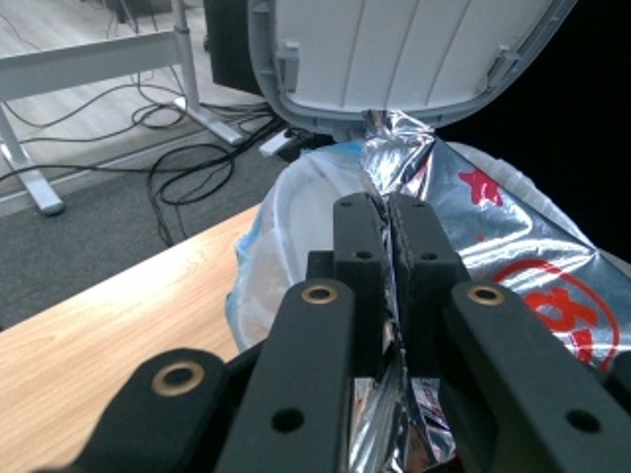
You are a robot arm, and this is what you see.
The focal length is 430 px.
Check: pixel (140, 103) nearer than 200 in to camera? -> Yes
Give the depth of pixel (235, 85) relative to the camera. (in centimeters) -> It's roughly 211.4 cm from the lens.
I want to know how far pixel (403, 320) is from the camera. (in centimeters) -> The depth is 8.9 cm.
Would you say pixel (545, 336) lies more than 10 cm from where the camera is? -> No
